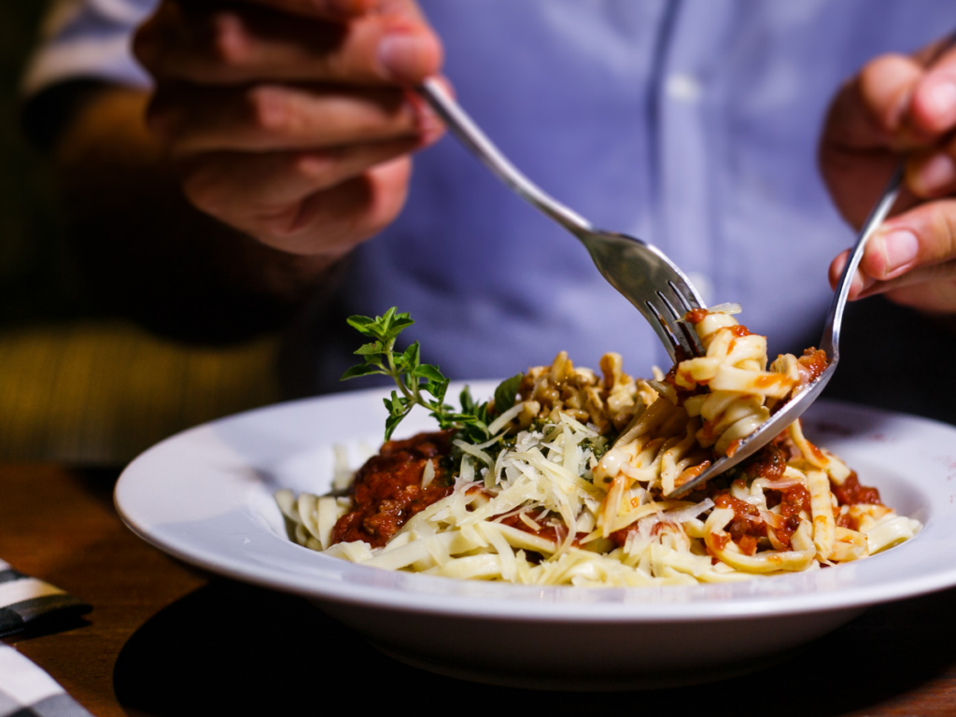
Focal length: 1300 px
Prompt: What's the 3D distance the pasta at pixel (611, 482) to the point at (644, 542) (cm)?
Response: Somewhere around 2.0 centimeters.

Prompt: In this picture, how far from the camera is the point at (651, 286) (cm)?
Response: The camera is 39.4 centimeters from the point at (651, 286).

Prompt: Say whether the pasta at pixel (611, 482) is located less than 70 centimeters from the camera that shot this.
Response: Yes

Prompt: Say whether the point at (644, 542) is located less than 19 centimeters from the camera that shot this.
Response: No

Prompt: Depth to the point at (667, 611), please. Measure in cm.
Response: Roughly 29.1 centimeters.

